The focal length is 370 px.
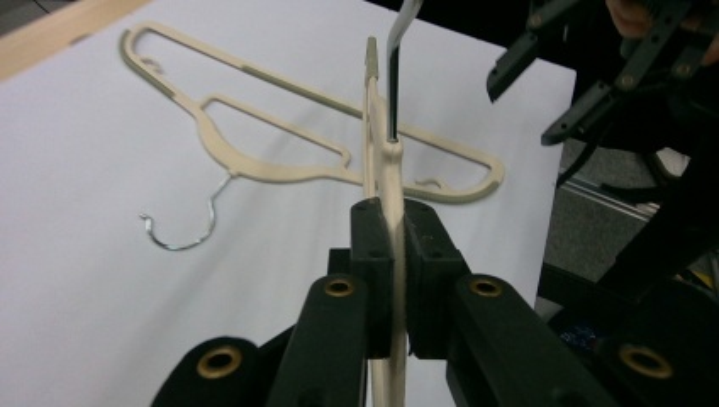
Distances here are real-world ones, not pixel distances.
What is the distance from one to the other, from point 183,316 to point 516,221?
0.884 ft

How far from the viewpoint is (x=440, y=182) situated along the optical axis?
1.077ft

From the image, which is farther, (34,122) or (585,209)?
(585,209)

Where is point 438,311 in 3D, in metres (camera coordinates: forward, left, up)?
(0.079, -0.017, -0.023)

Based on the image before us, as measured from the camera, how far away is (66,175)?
0.290 m

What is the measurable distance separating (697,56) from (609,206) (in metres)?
1.140

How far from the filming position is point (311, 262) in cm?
27.3

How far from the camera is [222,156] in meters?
0.316

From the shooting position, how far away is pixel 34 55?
0.392 metres

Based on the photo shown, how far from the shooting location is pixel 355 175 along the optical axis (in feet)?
1.055

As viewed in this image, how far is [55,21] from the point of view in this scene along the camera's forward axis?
0.429 meters

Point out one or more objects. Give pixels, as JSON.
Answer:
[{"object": "hanger", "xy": [385, 182]}]

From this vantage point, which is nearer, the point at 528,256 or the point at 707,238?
the point at 528,256

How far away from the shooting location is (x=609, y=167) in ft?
3.999

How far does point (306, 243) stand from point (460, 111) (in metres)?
0.224

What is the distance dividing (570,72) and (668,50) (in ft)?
0.954

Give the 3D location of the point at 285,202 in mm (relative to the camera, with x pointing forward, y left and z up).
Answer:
(300, 60, 1)

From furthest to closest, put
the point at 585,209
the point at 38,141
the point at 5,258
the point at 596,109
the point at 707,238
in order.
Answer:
the point at 585,209 > the point at 707,238 > the point at 38,141 > the point at 5,258 > the point at 596,109
